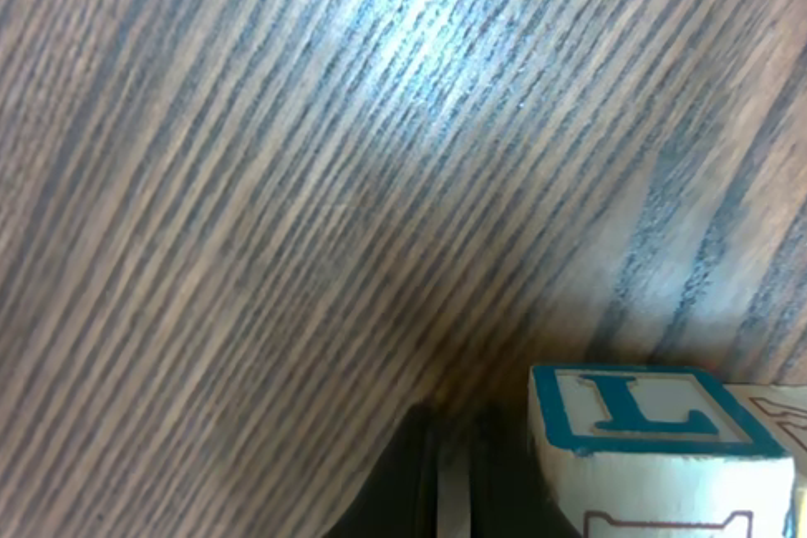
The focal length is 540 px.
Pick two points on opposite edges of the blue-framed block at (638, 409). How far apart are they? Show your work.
Physical size ≈ 2.9 cm
Endpoints: (541, 407), (748, 412)
Size in the image = √((748 - 541)² + (412 - 407)²) = 207 px
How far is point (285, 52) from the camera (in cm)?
9.0
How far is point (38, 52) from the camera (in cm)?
9.4
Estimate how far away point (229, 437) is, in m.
0.101
